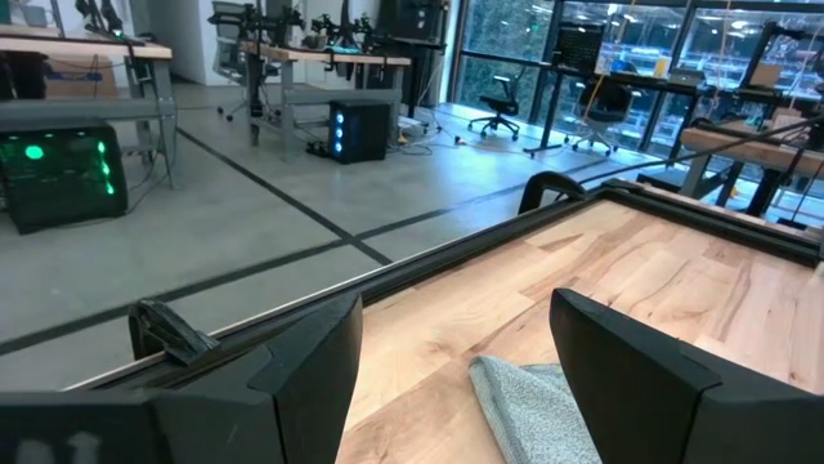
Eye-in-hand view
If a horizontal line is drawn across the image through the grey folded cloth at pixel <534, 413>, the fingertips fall above it.
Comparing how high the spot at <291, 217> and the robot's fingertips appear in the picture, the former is higher.
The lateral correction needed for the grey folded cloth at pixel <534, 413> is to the right.
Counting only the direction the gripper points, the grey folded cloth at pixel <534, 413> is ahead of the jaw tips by 0.117 m.
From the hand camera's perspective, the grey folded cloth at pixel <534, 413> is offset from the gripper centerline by 0.143 m down.
